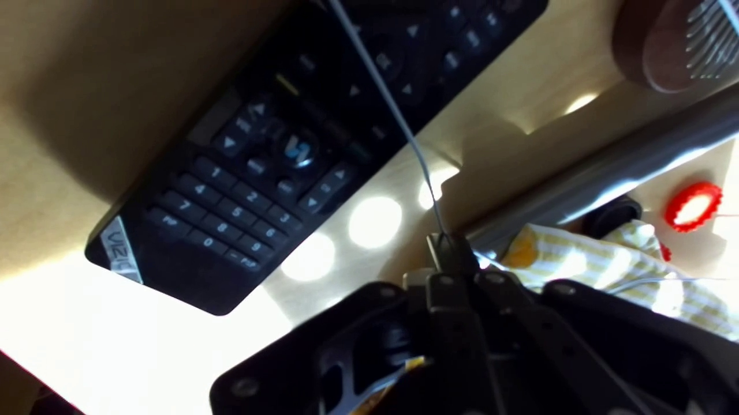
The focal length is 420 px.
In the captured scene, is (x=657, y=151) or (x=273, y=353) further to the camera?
(x=657, y=151)

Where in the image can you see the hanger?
(383, 86)

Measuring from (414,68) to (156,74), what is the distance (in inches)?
3.24

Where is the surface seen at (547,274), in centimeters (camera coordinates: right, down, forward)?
(7.8, 2.9, 19.0)

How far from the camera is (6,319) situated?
0.563 ft

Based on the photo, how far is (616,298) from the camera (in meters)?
0.12

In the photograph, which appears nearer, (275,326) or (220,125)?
(220,125)

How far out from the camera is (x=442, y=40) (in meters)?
0.13

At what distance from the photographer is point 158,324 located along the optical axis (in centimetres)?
19.4

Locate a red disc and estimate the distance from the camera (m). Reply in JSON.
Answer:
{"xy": [692, 206], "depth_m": 0.242}

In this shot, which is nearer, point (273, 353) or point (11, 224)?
point (273, 353)

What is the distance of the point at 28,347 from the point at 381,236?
16.0 centimetres

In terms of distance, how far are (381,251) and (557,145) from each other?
0.10m

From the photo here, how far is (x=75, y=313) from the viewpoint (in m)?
0.18

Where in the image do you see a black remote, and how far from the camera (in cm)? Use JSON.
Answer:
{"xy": [301, 155], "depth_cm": 13.8}

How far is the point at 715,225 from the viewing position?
26.8cm

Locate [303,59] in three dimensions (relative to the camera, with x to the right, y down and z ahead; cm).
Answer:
(-2.0, -4.4, 12.2)

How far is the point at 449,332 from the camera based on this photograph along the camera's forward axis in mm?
95

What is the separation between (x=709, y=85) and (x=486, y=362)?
199mm

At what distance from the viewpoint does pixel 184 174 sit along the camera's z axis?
131mm
